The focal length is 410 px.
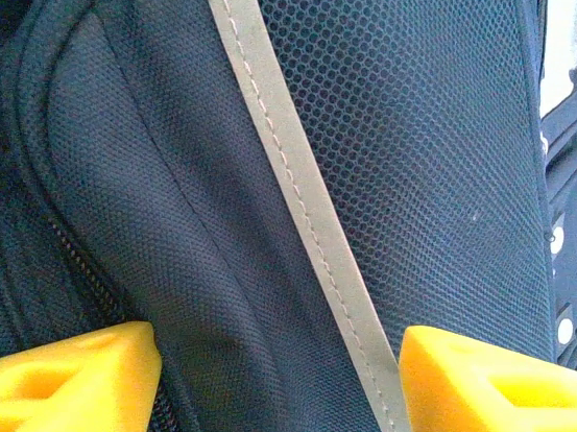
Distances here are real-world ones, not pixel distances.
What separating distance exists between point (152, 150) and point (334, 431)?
8.9cm

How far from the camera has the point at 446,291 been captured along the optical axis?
11.4 cm

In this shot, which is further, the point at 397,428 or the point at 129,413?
the point at 397,428

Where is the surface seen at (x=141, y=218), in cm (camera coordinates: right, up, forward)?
(-3.0, -0.1, 8.1)

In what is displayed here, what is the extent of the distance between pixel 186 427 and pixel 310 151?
72 millimetres

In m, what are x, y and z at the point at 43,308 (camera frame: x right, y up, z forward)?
(-0.054, -0.020, 0.088)

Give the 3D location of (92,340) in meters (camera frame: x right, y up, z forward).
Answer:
(-0.039, -0.025, 0.078)

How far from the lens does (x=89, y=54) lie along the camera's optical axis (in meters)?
0.077

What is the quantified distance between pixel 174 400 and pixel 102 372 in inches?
1.25

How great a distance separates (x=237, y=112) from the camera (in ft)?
0.277

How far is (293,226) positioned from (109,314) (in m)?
0.047

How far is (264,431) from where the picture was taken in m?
0.099

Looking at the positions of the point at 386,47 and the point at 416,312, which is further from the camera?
the point at 416,312

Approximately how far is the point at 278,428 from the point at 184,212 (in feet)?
0.193

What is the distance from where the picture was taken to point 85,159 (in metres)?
0.077

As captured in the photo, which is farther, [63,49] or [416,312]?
[416,312]

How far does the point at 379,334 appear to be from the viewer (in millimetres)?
102

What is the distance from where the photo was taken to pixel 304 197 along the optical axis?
0.091 meters

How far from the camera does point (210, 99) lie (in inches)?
3.25

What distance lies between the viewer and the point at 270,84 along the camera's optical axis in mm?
84

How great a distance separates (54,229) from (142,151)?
0.087 ft
